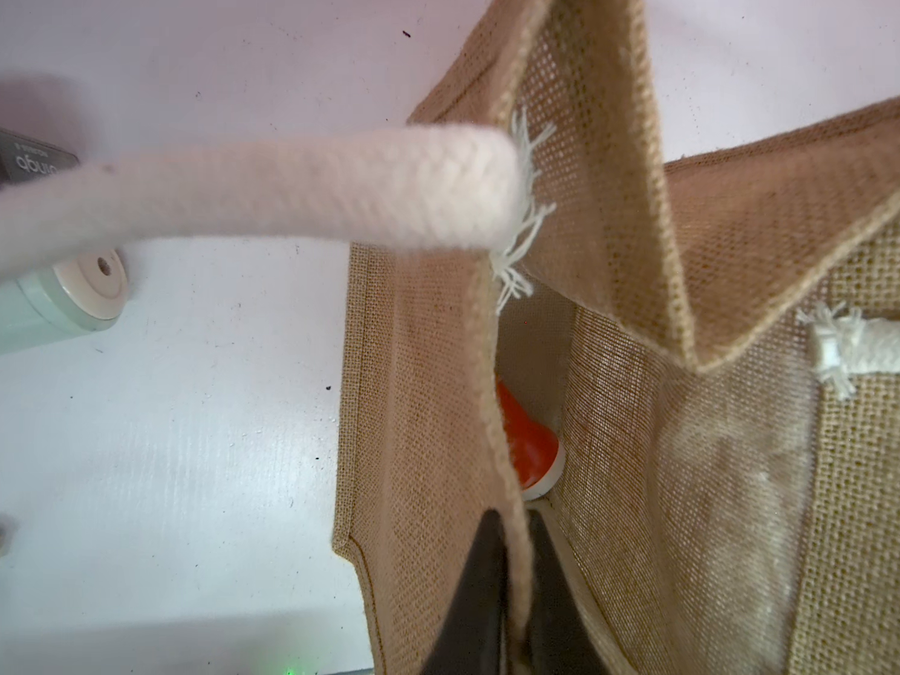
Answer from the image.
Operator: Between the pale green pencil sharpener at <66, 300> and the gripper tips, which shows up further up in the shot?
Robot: The pale green pencil sharpener at <66, 300>.
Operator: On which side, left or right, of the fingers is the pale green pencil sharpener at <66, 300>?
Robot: Left.
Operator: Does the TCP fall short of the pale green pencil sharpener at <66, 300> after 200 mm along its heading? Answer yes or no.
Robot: No.
